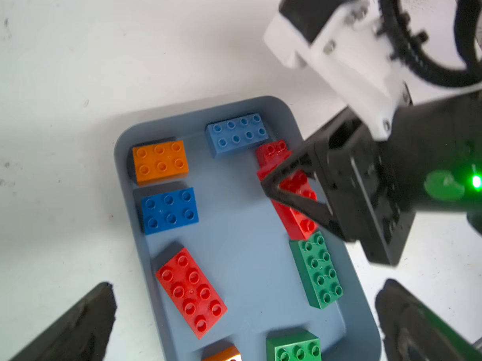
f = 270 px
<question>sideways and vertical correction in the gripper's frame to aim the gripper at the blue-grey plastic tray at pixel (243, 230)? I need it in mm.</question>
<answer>Left by 5 mm and down by 118 mm.</answer>
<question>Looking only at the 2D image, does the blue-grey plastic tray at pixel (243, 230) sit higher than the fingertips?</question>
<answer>Yes.</answer>
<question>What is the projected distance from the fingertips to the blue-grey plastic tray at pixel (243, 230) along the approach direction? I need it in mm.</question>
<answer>153 mm.</answer>
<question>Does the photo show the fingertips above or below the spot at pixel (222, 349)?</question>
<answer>Above.</answer>
